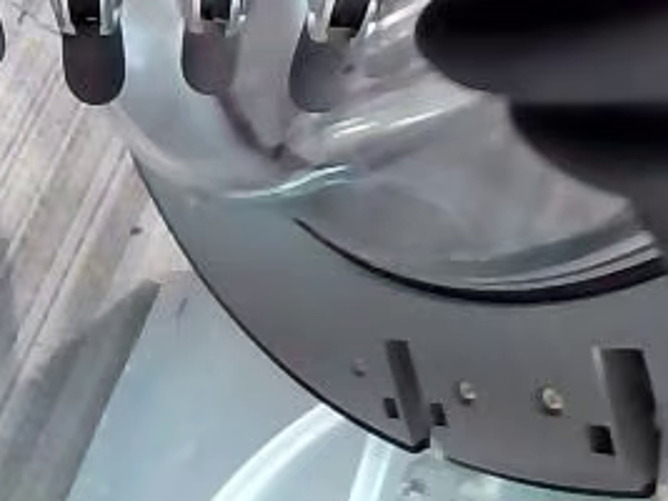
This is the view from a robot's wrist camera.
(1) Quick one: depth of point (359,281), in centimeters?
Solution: 30 cm
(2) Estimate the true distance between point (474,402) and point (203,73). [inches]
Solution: 7 in
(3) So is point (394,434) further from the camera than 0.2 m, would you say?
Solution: Yes
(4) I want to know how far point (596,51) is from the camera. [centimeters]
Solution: 7 cm
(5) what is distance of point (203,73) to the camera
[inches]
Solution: 7 in
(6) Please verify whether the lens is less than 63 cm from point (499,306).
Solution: Yes
